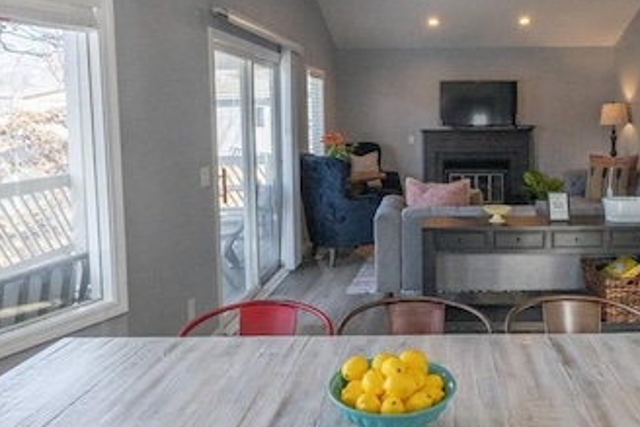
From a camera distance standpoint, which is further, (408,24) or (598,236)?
(408,24)

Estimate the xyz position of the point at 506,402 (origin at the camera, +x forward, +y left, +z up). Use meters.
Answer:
(1.30, -0.45, -0.45)

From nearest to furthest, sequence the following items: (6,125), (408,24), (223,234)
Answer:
(6,125), (223,234), (408,24)

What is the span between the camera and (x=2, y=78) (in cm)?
235

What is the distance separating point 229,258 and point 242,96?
1190 mm

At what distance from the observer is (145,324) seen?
2965 millimetres

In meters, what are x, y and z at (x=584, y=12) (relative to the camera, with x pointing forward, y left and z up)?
(6.11, -3.26, 2.49)

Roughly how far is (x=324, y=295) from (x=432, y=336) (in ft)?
8.98

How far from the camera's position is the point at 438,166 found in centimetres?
755

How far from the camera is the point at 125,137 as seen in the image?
2.74 meters

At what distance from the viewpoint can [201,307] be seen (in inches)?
138

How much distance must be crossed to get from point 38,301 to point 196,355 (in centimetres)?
116

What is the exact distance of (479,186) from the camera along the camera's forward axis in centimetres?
750

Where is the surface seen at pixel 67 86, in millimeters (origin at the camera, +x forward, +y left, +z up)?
(2580, 1050, 562)

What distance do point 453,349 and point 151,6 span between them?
2.23 metres

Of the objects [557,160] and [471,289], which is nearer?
[471,289]

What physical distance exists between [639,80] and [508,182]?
2181 mm

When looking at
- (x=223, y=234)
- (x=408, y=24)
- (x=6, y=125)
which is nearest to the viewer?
(x=6, y=125)

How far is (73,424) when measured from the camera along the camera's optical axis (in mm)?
1407

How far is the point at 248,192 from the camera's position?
14.4ft

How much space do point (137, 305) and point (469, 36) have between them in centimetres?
574

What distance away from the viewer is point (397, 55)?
756 centimetres
